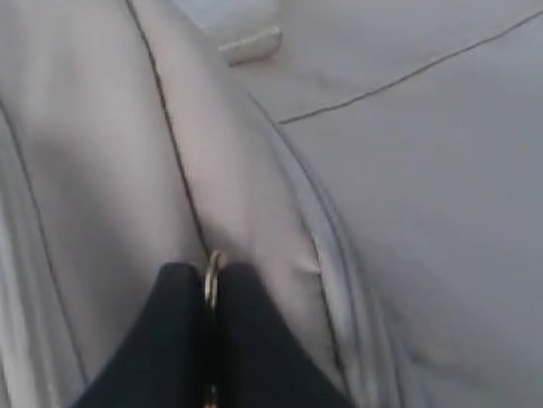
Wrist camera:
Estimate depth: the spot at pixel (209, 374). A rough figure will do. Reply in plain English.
The z-distance from the camera to the spot at pixel (209, 374) is 0.10 m.
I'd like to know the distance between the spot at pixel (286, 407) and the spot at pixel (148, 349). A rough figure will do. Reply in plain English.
As the crow flies, the spot at pixel (286, 407) to the spot at pixel (148, 349) is 0.02 m.
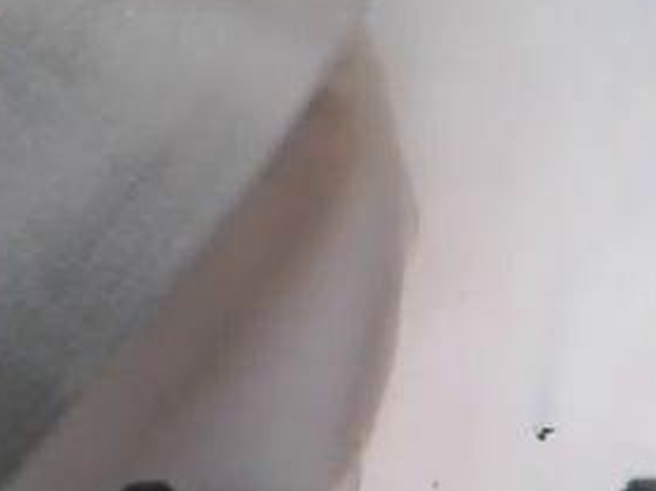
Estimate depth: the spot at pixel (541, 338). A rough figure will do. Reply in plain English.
The z-distance from the camera to the spot at pixel (541, 338) is 0.22 m.
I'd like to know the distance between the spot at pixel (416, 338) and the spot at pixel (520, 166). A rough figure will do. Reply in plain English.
As the crow flies, the spot at pixel (416, 338) to the spot at pixel (520, 166) is 0.04 m.
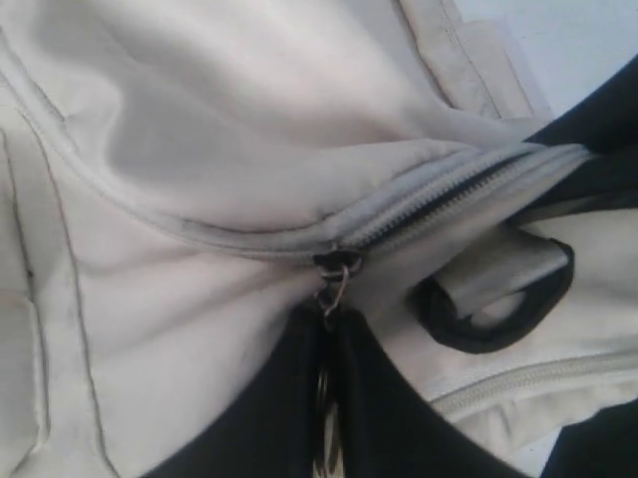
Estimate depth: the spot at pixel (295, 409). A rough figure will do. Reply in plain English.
The z-distance from the camera to the spot at pixel (295, 409) is 0.08 m.
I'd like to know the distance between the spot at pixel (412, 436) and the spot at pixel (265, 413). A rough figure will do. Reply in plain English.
As the crow flies, the spot at pixel (412, 436) to the spot at pixel (265, 413) is 0.02 m.
